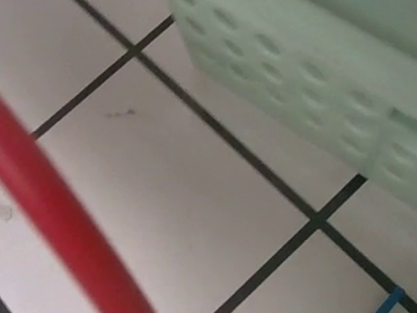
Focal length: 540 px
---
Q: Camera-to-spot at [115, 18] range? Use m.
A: 0.225
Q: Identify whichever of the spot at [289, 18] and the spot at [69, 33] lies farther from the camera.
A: spot at [69, 33]
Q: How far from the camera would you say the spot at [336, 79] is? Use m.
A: 0.134
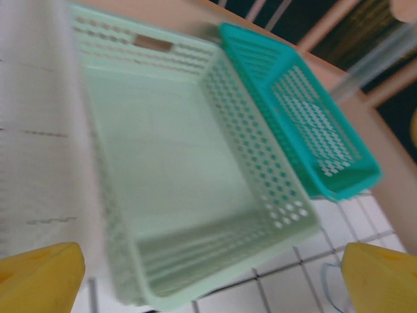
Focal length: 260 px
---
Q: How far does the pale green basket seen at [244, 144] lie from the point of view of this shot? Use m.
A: 0.427
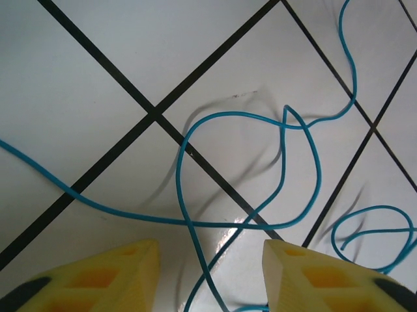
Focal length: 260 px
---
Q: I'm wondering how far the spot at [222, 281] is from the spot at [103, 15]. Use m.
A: 0.121
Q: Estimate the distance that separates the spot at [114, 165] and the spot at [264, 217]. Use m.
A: 0.073
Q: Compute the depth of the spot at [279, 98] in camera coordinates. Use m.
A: 0.134
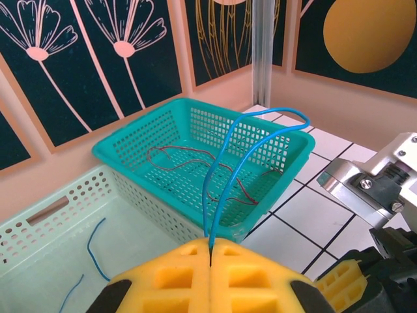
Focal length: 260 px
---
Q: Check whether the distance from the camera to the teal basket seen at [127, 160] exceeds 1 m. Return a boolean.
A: false
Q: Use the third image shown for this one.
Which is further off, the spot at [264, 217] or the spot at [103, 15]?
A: spot at [264, 217]
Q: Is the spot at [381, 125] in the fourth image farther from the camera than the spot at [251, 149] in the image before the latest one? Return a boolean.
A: true
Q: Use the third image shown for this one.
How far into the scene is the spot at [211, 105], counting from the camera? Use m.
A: 0.117
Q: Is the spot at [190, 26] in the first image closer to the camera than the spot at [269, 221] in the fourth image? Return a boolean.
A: true
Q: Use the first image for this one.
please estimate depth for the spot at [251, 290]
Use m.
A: 0.173
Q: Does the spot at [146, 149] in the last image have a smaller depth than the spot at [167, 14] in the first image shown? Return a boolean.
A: false
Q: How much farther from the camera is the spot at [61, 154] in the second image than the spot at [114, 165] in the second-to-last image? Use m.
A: 0.173
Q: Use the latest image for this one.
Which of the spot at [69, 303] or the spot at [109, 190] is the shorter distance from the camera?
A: spot at [69, 303]
